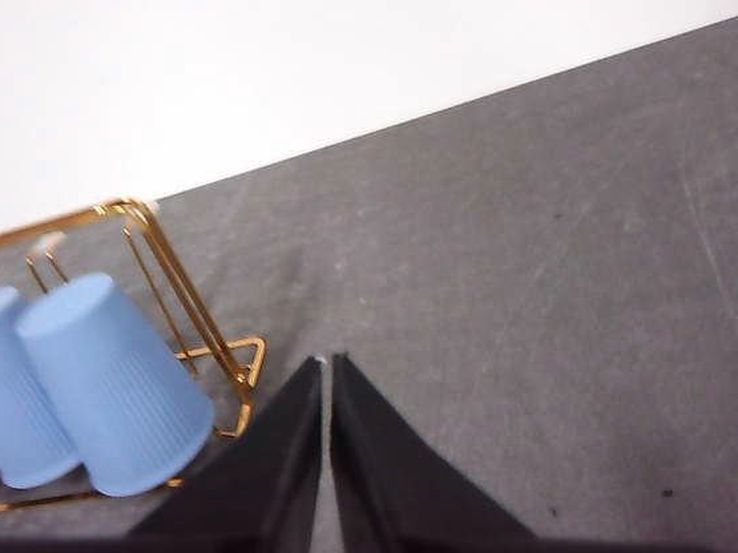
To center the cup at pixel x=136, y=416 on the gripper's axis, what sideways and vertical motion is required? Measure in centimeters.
Before approaching the cup at pixel x=136, y=416, the arm must first move 10.5 centimeters to the left and 14.5 centimeters down.
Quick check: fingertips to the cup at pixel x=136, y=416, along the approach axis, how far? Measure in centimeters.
The gripper's remaining advance to be level with the cup at pixel x=136, y=416 is 17.2 centimeters.
